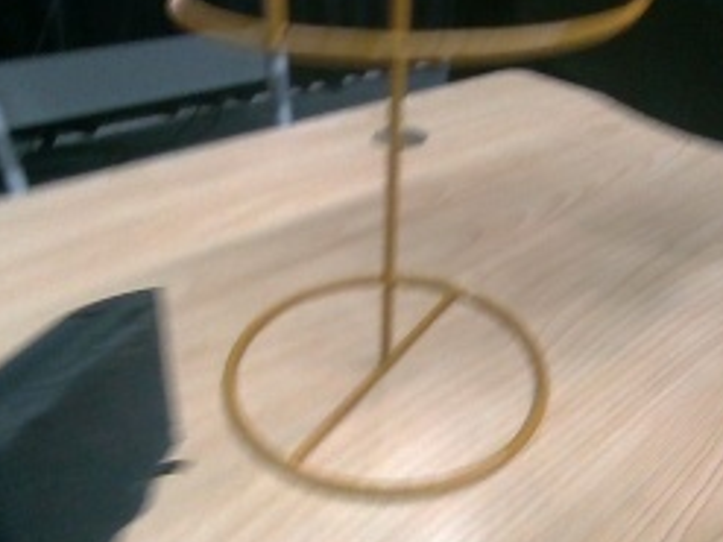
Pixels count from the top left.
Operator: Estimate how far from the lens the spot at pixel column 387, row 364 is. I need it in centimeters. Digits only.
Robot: 31.9
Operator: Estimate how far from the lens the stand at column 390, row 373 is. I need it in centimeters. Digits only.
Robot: 31.8
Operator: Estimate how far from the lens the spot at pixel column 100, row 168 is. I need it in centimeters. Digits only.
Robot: 195.6
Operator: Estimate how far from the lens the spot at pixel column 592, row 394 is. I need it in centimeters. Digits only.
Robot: 30.2
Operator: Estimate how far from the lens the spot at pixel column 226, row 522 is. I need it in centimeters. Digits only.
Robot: 24.9
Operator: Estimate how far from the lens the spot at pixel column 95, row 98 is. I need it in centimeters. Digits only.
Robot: 169.6
